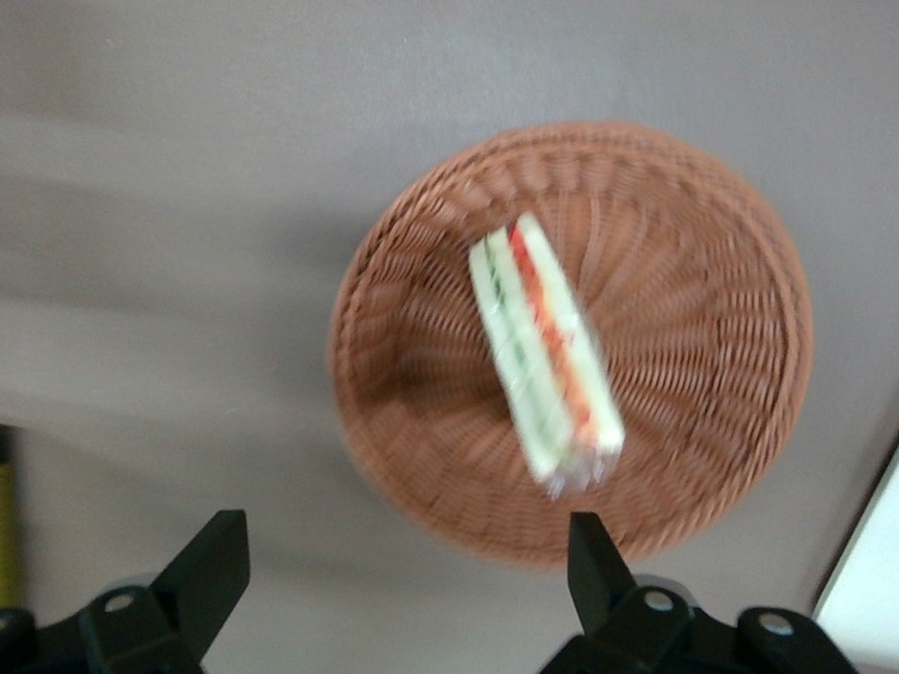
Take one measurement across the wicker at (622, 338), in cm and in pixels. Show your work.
Real size ~ 28.8 cm
Opposite edges: (331, 367), (810, 320)
Size in the image = sqrt((810 - 331)**2 + (367 - 320)**2) = 481 px
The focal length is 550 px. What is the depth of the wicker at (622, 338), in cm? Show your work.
Distance = focal length * real size / size in the image = 550 * 28.8 / 481 = 32.9 cm
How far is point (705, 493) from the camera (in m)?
0.365
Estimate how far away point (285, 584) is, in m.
0.460
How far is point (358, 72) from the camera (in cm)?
33.5
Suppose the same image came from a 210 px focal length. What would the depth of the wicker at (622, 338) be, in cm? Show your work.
Distance = focal length * real size / size in the image = 210 * 28.8 / 481 = 12.6 cm
